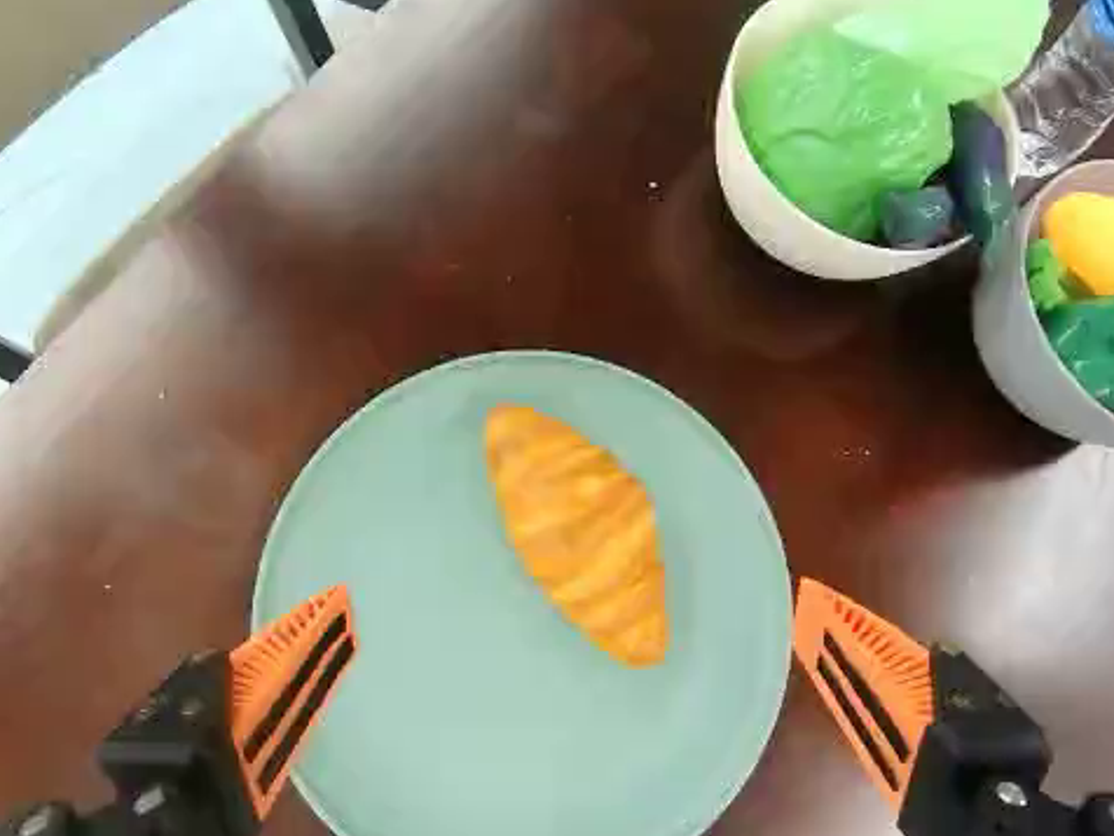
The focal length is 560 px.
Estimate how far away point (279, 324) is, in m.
0.299
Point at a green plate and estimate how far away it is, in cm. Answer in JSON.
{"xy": [502, 766], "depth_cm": 26.8}
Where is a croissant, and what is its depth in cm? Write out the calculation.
Pixel: (576, 511)
Edge pixels: (487, 414), (666, 624)
Size in pixels = sqrt((666 - 487)^2 + (624 - 414)^2) = 276 px
Physical size ≈ 13.3 cm
Distance = focal length * physical size / size in pixels = 560 * 13.3 / 276 = 27.0 cm
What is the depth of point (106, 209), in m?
1.003
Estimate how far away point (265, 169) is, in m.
0.314
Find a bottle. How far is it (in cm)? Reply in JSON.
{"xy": [1063, 87], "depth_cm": 32.6}
